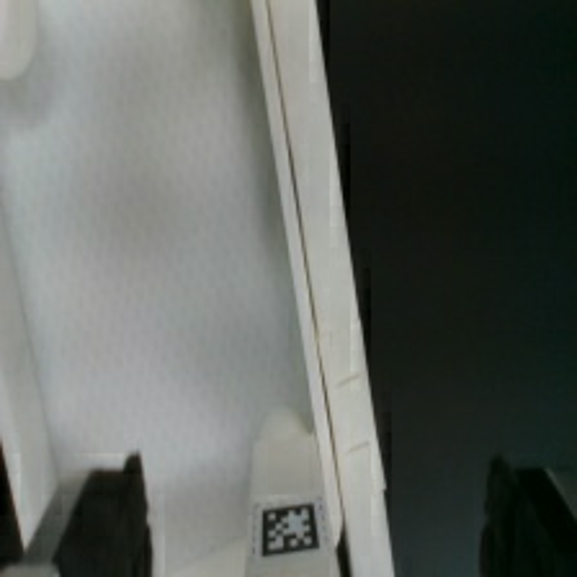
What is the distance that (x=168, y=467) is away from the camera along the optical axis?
226 mm

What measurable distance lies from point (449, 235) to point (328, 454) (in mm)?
95

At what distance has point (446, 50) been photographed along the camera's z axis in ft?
0.71

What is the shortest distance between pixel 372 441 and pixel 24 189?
19.3 cm

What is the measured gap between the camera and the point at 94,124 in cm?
21.0

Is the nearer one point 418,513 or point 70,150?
point 70,150

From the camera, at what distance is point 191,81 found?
211 millimetres

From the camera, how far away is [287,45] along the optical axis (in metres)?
0.19

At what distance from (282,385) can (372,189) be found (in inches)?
3.07

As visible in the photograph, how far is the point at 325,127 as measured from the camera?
19.2 cm

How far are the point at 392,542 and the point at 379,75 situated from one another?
5.84 inches

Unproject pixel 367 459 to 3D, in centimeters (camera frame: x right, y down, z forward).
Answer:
(3.8, 5.0, 20.6)

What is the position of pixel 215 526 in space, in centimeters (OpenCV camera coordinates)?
(-4.4, 7.7, 23.0)

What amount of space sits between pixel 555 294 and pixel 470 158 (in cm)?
6.7

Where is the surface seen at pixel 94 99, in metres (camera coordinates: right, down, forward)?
(-0.102, -0.053, 0.209)

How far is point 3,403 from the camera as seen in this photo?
0.20 metres

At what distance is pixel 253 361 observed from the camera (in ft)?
0.73

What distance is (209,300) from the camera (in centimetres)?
22.0

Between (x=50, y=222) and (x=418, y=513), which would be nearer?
(x=50, y=222)

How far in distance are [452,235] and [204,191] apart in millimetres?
135

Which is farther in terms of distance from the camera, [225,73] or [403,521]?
[403,521]
